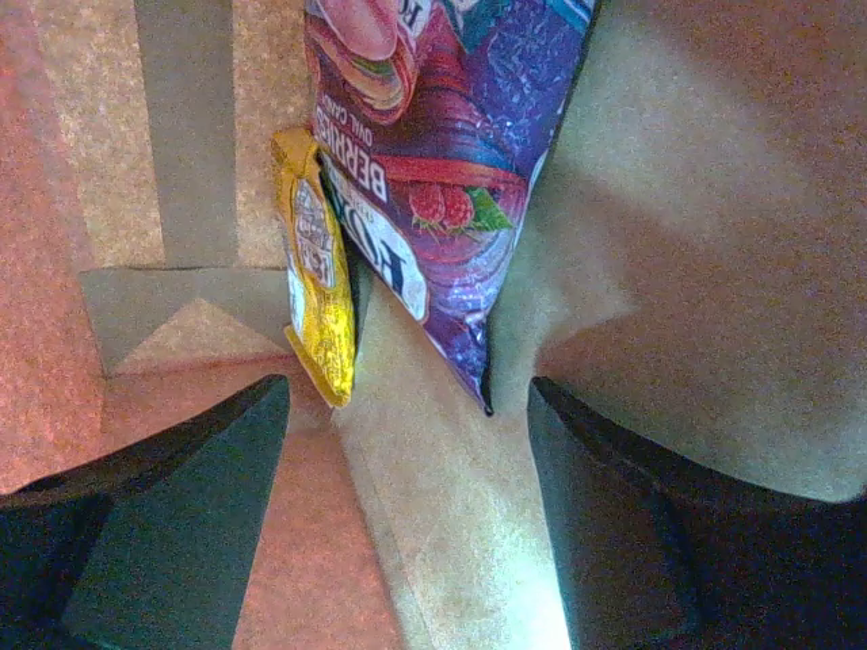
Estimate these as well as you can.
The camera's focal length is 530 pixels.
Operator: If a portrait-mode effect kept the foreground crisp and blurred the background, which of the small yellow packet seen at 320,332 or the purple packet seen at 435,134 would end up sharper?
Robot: the purple packet
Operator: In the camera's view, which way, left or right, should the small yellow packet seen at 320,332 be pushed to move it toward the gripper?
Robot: right
